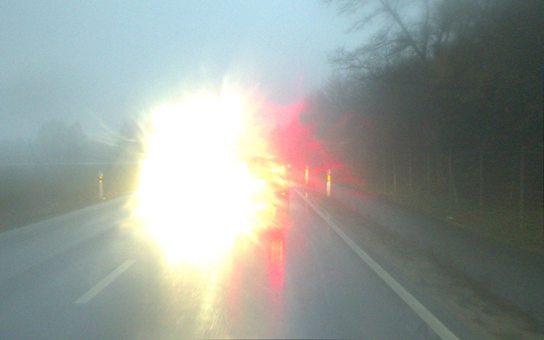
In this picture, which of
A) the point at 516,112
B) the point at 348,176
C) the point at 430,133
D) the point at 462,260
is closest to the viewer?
the point at 462,260

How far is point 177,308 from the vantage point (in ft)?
31.1

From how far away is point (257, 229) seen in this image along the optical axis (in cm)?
2392

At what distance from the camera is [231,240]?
23.8 m

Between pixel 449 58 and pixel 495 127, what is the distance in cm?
519

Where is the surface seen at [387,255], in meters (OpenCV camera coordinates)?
(1.84, 1.39, 15.26)

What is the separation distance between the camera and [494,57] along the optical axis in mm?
26371

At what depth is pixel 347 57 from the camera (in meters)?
40.8

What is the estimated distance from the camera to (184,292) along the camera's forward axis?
10.6m

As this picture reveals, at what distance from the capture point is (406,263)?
48.6 feet

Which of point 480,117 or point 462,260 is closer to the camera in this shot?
point 462,260

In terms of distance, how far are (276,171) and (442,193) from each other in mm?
18152

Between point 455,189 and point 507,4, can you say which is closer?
point 507,4

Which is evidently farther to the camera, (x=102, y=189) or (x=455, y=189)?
(x=455, y=189)

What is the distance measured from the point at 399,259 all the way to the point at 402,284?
3.75 meters

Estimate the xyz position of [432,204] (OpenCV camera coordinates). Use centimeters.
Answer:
(558, 130, 3338)

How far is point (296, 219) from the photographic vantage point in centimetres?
2378

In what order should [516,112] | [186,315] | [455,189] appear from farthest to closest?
[455,189]
[516,112]
[186,315]

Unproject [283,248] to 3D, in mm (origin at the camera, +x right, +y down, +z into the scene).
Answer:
(330, 2004, 23827)

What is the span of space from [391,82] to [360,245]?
2509cm

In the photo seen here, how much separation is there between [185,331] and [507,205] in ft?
75.3

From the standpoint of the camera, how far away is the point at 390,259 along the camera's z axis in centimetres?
1472

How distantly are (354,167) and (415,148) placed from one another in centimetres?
971
